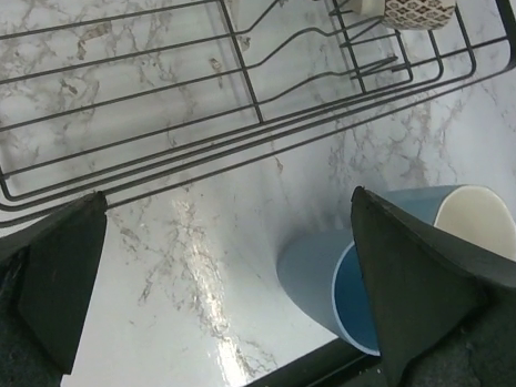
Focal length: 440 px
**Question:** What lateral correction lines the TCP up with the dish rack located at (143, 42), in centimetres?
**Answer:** left by 6.9

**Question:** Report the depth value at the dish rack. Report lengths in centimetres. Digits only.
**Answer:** 34.6

